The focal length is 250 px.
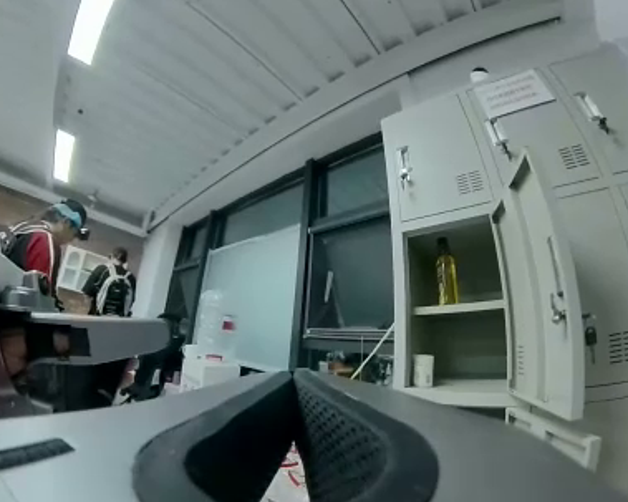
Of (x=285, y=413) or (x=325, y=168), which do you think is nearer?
(x=285, y=413)

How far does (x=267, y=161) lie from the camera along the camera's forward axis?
228.9cm

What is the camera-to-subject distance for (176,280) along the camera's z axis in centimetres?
342.4

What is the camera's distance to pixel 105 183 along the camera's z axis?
3029 mm

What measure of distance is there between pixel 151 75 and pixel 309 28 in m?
1.34

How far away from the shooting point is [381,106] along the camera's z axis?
1.63 metres

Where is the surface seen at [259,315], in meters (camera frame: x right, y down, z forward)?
(-0.473, 0.568, 2.115)

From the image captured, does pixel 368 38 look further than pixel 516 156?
Yes

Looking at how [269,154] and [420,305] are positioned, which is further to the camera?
[269,154]

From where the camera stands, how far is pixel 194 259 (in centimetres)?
318.6

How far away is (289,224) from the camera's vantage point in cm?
228.1

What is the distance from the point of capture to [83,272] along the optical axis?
3158 mm

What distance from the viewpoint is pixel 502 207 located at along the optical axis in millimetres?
514

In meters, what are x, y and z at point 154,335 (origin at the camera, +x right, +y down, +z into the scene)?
(-0.114, 0.062, 0.156)

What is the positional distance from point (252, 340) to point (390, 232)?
1.45m

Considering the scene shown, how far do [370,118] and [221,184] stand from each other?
70.54 inches

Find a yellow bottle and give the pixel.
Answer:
(444, 272)

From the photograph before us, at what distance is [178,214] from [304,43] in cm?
292.2
